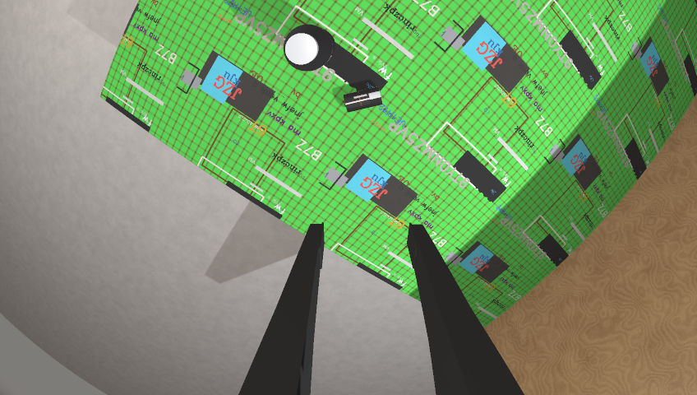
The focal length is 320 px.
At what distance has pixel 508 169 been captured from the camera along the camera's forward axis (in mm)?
490

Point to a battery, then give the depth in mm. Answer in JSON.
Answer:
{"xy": [362, 99], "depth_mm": 416}

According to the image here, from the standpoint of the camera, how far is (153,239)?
143.1 cm

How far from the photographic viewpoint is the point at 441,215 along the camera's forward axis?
20.92 inches

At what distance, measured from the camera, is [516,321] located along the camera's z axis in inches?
24.17

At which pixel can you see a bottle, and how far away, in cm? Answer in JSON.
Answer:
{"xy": [308, 47], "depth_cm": 26.8}

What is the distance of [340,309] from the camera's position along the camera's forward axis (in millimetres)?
1635

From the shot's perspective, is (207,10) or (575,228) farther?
(575,228)

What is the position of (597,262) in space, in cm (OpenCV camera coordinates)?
(51.6, 13.5, 50.7)

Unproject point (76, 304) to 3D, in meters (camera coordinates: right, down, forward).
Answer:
(-2.146, 0.838, 1.757)

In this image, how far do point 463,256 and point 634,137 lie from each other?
0.443 meters

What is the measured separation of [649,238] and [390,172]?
1.769ft

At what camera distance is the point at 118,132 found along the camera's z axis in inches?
45.64

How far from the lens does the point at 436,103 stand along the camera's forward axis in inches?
17.40

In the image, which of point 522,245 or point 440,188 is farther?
point 522,245

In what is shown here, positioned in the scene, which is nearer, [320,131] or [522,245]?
[320,131]

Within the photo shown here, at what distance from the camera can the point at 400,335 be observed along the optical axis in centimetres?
174.9

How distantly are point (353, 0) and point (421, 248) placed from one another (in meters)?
0.372

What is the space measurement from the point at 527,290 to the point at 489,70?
1.634ft
